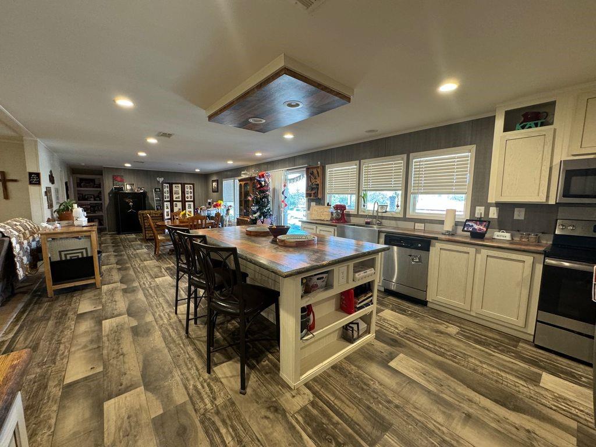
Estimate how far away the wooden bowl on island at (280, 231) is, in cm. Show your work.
Opposite edges: (268, 228), (289, 228)
True size ~ 22.3 cm
Size in the image = 289 - 268 = 21 px
Focal length ~ 230 px
Distance = focal length * true size / size in the image = 230 * 22.3 / 21 = 244.2 cm
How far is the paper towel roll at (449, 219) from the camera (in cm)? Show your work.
Opposite edges: (451, 208), (448, 232)
True size ~ 30.2 cm
Size in the image = sqrt((451 - 448)**2 + (232 - 208)**2) = 24 px
Distance = focal length * true size / size in the image = 230 * 30.2 / 24 = 289.4 cm
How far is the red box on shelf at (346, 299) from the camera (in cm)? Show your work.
Opposite edges: (349, 289), (349, 314)
True size ~ 22.5 cm
Size in the image = 314 - 289 = 25 px
Distance = focal length * true size / size in the image = 230 * 22.5 / 25 = 207.0 cm
